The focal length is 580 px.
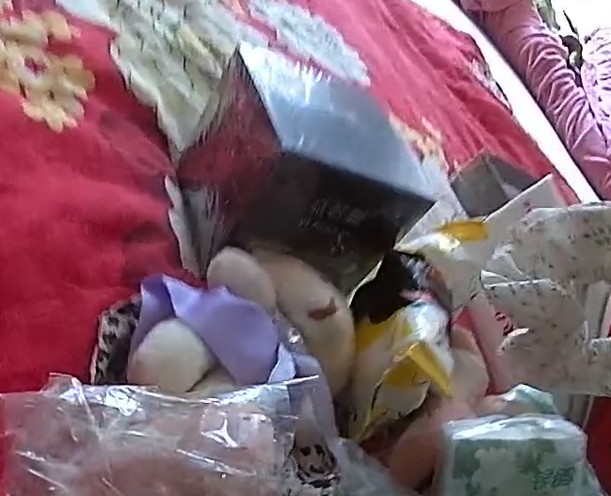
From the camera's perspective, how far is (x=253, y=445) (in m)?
0.104

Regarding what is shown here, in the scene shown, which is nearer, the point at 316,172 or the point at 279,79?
the point at 316,172

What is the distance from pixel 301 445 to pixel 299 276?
64 millimetres

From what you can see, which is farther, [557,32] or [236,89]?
[557,32]

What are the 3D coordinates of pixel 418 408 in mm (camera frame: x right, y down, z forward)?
(44, 57, 208)

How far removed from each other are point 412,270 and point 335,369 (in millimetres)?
62

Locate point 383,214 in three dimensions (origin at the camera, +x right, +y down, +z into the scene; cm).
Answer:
(3.2, -1.4, 23.1)

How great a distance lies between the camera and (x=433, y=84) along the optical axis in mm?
567

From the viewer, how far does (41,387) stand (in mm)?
147

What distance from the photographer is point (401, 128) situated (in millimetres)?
433

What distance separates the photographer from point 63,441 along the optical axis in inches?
3.87

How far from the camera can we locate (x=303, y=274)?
205 mm

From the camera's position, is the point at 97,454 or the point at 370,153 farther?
the point at 370,153

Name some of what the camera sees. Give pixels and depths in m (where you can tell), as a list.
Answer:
- purple bow (226, 335): 0.159 m
- clear plastic bag (141, 495)

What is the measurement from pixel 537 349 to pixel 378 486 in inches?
3.48

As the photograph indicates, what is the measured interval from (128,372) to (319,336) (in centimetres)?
6.7

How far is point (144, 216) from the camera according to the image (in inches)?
8.59

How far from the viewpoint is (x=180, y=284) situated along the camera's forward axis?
16.8 cm
